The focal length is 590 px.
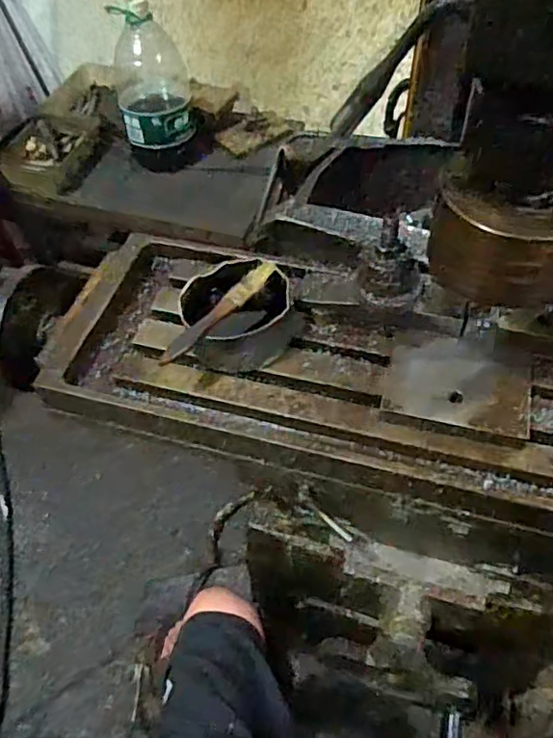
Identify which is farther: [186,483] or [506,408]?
[186,483]

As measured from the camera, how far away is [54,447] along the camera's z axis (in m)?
1.552

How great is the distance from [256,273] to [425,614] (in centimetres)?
39.6

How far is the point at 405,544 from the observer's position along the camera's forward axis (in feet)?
2.140

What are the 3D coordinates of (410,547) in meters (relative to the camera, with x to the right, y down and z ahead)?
(0.148, 0.197, 0.652)

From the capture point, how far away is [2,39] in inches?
75.12

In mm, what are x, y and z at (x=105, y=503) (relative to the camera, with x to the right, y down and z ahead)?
(-426, 335, 1464)

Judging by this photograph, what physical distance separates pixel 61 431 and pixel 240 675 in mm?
1128

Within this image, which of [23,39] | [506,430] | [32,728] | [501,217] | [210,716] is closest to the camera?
[501,217]

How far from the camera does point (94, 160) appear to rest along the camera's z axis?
154.2 centimetres

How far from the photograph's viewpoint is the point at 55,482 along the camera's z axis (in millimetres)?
1509

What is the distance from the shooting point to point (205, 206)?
5.277ft

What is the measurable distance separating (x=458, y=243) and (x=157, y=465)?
1.151m

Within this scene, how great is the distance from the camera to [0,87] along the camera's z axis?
6.494 ft

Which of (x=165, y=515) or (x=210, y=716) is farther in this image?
(x=165, y=515)

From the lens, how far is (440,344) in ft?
1.888

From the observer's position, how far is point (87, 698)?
3.878 feet

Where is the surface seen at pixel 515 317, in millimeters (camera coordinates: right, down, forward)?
(226, -48, 561)

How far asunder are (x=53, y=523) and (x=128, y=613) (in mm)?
312

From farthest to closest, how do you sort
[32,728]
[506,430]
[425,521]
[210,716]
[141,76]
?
[141,76] → [32,728] → [425,521] → [210,716] → [506,430]

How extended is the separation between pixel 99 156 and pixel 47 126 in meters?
0.206

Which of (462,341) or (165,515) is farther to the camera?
(165,515)

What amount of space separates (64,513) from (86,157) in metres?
0.916
